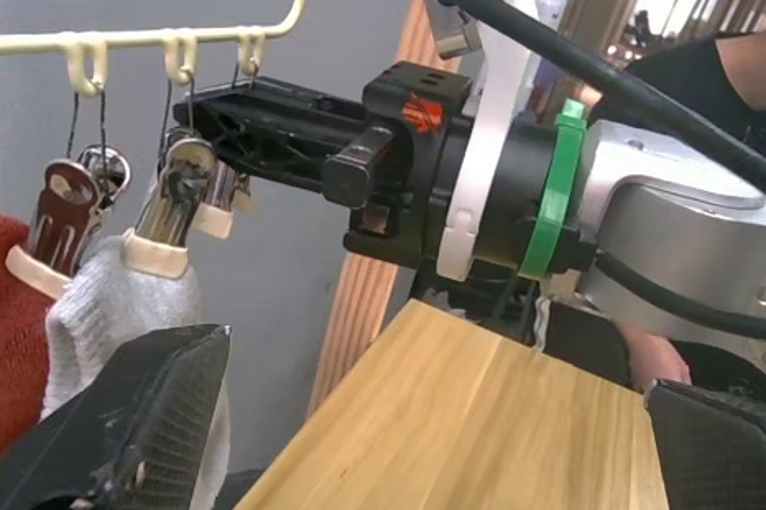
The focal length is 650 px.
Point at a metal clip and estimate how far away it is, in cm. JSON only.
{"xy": [189, 165], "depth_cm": 19.7}
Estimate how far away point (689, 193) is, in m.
0.186
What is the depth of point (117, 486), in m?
0.061
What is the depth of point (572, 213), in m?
0.196
